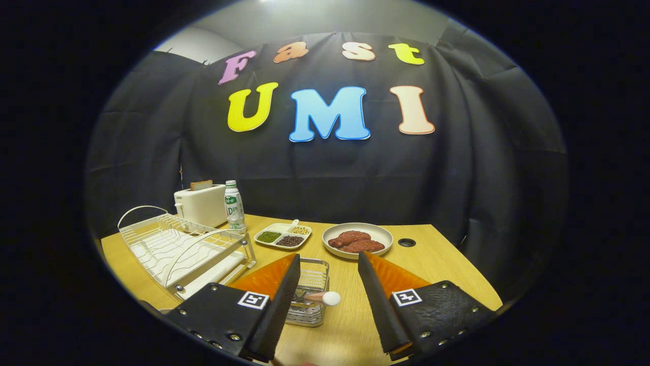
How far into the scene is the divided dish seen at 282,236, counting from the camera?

47.6 centimetres

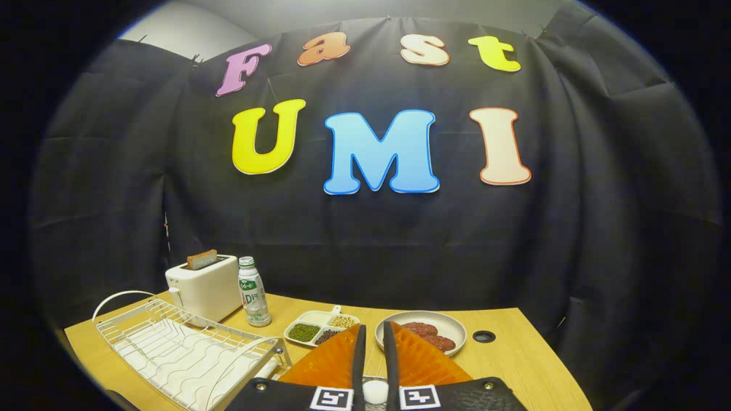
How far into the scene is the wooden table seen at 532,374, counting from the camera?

23.6 centimetres

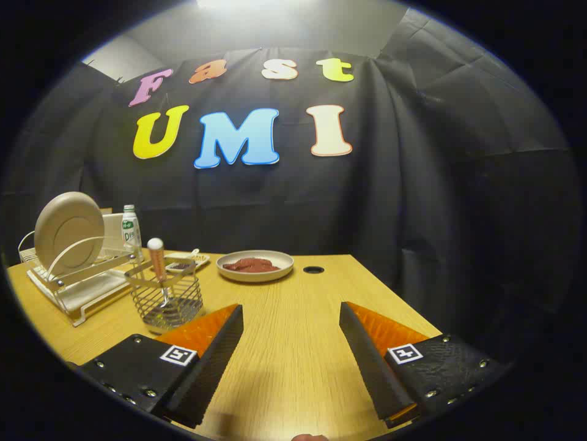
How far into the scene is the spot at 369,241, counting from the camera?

73.8 centimetres

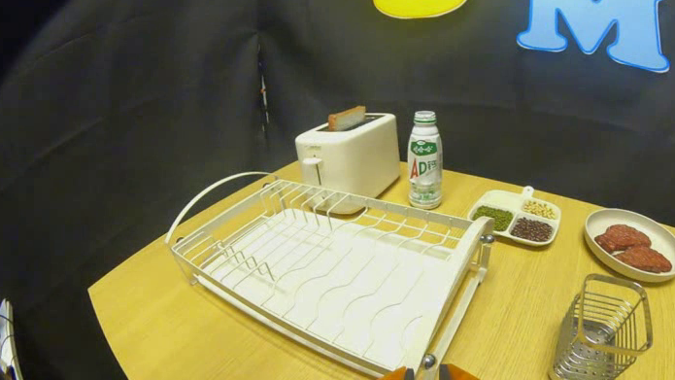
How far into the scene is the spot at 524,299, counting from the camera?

32.2 centimetres

